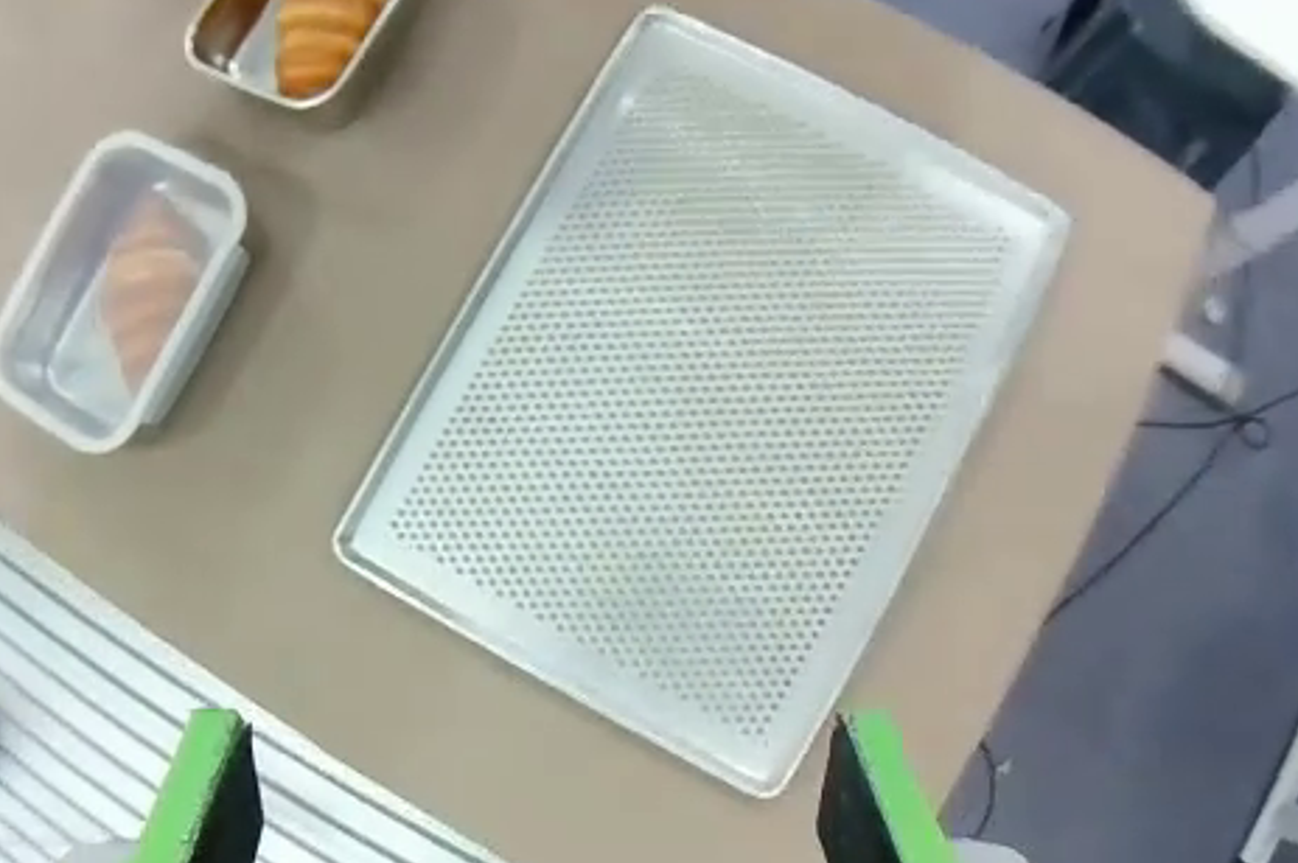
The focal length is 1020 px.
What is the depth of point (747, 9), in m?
0.629
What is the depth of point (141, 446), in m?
0.641
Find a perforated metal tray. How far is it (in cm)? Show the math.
Pixel: (677, 444)
Endpoints: (485, 268), (929, 514)
Apparent size = √((929 − 485)² + (514 − 268)²) = 508 px
Actual size ≈ 30.8 cm
Distance from the camera = focal length × actual size / apparent size = 1020 × 30.8 / 508 = 61.8 cm
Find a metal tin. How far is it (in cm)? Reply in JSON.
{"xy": [228, 46], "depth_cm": 64.8}
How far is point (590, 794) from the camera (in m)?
0.583
